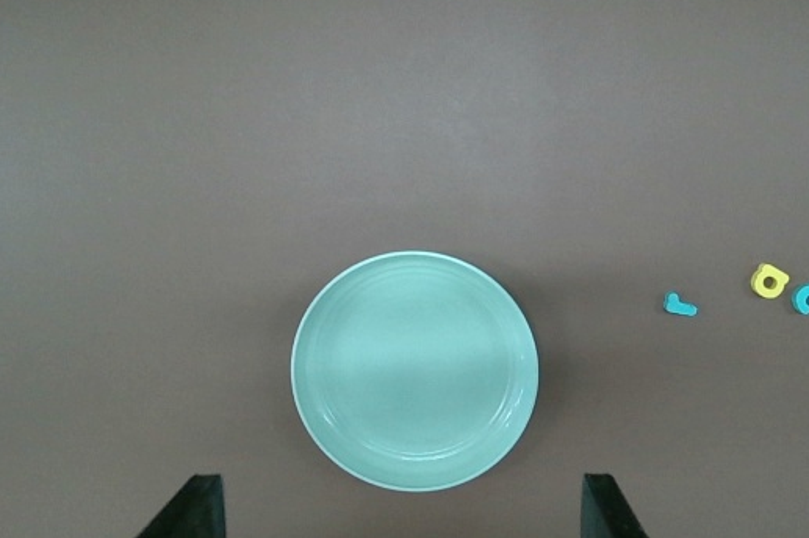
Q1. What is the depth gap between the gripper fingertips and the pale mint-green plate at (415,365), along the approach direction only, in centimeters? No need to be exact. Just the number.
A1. 33

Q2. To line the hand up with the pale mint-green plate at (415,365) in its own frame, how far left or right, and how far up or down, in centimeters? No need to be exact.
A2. left 1, then down 6

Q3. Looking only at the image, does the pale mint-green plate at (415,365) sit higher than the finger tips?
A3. yes

